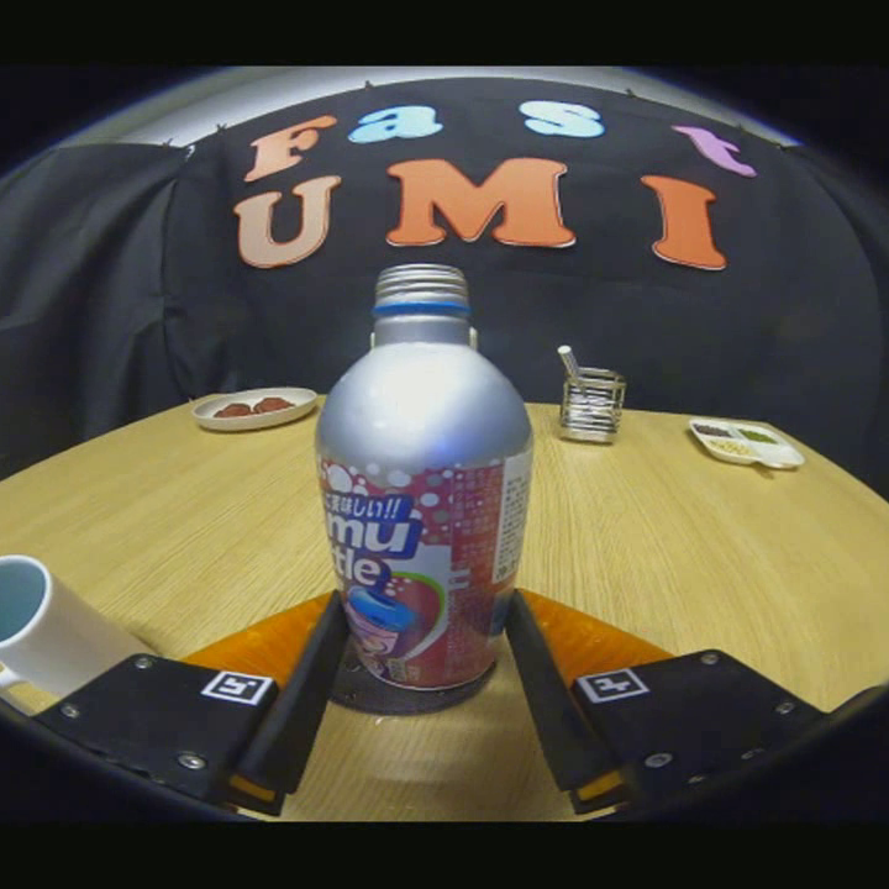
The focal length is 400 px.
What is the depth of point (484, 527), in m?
0.107
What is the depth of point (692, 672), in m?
0.063
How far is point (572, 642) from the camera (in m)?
0.099
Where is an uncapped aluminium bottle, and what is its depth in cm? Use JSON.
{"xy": [424, 494], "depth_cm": 10.0}
